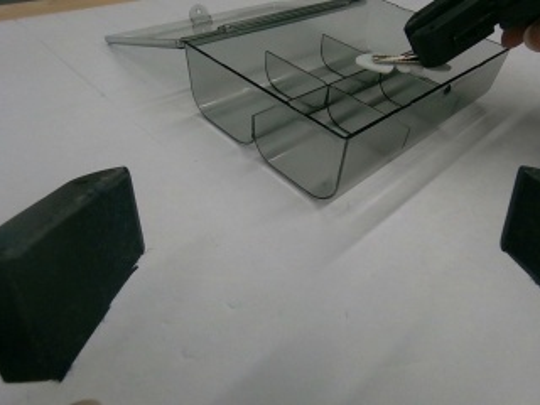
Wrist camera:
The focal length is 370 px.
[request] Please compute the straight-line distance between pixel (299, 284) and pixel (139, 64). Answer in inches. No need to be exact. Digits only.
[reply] 9
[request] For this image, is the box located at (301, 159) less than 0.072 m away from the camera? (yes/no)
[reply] No
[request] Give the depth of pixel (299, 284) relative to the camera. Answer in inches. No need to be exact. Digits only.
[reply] 6
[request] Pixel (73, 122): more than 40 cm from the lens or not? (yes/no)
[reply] No
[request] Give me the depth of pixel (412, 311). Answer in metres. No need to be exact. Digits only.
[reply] 0.15
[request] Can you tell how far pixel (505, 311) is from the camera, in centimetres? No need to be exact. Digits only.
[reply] 15
